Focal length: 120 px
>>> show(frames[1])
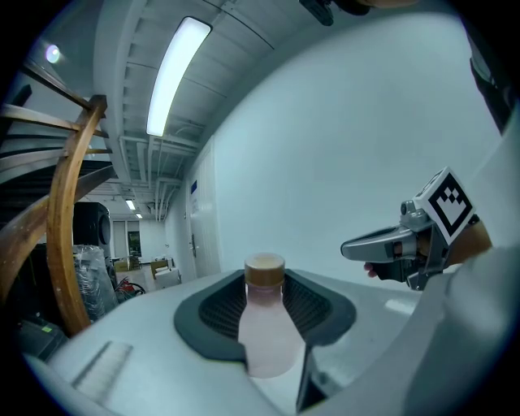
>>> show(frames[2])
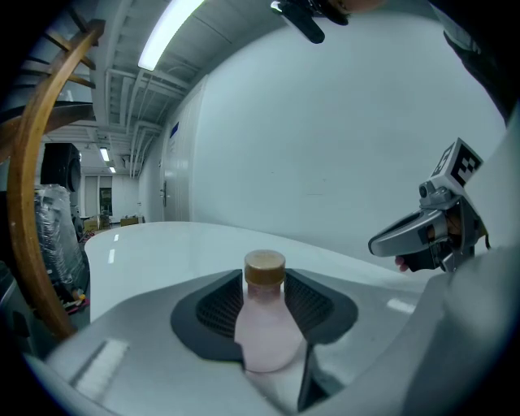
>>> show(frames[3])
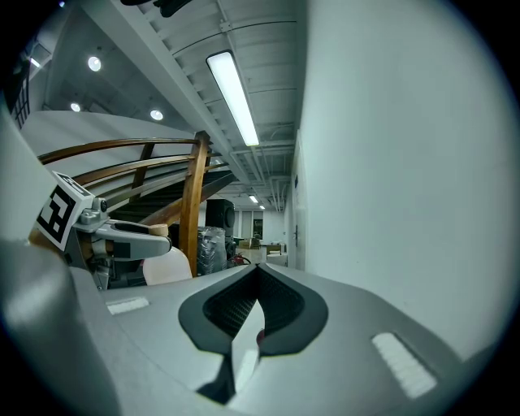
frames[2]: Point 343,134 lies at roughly 12.5 inches from the camera.
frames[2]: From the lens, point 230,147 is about 23.2 inches away.
